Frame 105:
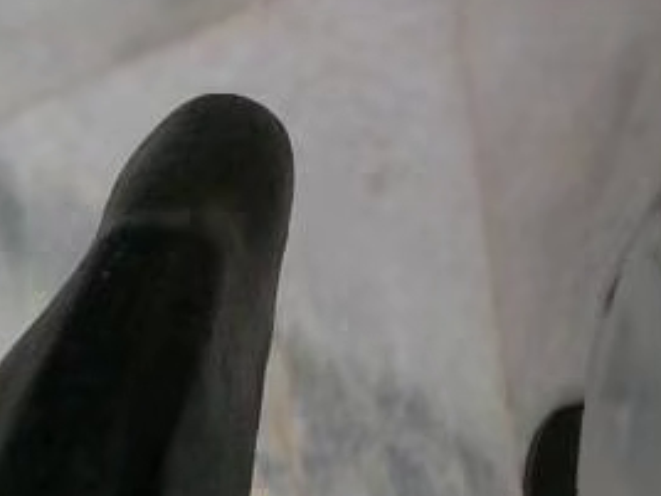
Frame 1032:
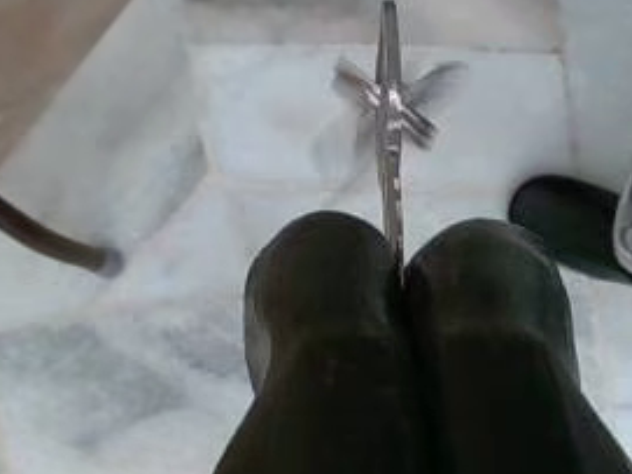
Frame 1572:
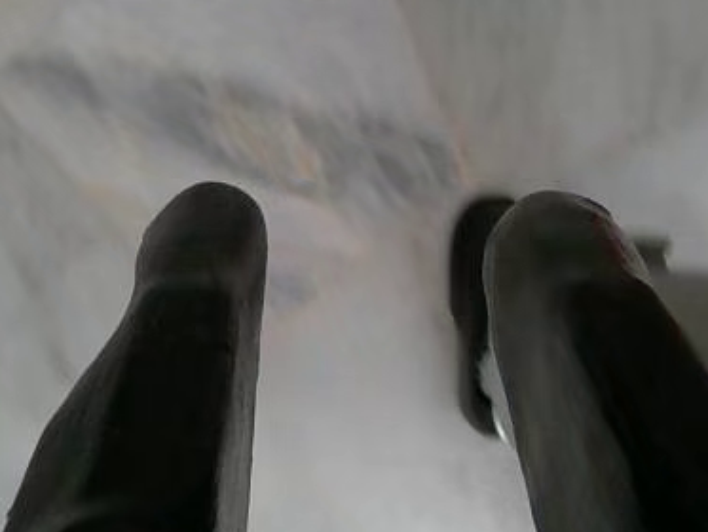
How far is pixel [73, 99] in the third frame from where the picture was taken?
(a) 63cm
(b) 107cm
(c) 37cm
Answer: (a)
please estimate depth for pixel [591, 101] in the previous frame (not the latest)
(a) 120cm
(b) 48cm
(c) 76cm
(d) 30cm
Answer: (c)
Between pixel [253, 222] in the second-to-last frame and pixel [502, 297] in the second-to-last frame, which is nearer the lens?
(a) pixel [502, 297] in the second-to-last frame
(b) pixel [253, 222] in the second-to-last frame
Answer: (a)
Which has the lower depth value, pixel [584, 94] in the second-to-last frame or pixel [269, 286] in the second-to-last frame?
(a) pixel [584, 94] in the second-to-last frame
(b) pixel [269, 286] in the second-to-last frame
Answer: (b)
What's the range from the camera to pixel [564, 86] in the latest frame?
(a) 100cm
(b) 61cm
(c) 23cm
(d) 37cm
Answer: (b)
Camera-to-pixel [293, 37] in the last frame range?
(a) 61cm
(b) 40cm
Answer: (a)
